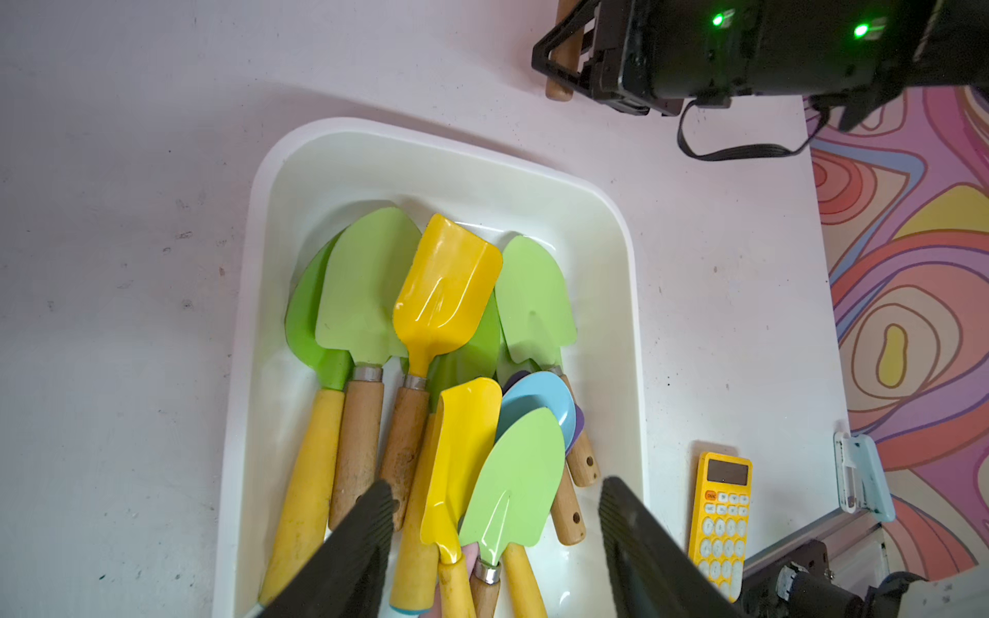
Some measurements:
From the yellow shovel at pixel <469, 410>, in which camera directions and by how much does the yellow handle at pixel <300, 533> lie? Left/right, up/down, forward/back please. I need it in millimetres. 83 mm to the left, 47 mm down and 41 mm back.
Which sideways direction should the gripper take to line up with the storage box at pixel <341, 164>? Left.
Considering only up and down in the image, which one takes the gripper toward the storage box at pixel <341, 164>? Up.
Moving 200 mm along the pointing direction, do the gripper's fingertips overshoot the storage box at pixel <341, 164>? Yes.
